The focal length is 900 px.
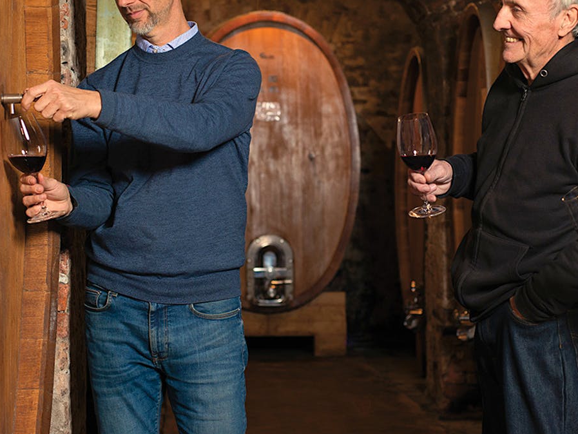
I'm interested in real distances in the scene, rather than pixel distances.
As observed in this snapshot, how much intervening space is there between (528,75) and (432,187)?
38cm

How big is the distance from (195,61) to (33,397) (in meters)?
0.81

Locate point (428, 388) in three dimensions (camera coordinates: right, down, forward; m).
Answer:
(0.86, 1.06, 5.61)

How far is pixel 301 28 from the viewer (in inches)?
223

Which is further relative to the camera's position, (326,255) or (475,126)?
(326,255)

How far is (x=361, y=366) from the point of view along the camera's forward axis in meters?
6.69

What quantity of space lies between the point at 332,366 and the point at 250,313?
790mm

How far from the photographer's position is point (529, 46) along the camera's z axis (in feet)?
6.77

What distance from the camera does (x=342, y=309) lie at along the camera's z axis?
669cm

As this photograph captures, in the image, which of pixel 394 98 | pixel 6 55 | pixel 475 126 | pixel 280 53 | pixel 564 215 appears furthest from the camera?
pixel 394 98

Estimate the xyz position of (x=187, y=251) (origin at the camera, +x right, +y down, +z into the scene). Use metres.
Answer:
(-0.22, 0.07, 1.95)

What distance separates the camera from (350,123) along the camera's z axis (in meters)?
5.77

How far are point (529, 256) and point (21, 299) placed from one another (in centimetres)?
108

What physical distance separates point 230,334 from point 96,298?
0.31 metres

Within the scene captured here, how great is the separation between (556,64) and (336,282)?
632 centimetres

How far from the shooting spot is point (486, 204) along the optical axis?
2079 mm

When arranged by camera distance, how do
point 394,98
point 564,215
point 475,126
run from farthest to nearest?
point 394,98 → point 475,126 → point 564,215

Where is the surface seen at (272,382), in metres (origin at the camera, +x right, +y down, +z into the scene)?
(-0.11, 1.10, 6.06)

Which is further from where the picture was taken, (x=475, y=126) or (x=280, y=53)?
(x=280, y=53)

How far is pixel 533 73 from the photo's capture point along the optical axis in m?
2.10

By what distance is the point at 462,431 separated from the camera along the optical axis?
4.81 meters

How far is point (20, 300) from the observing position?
1.78m
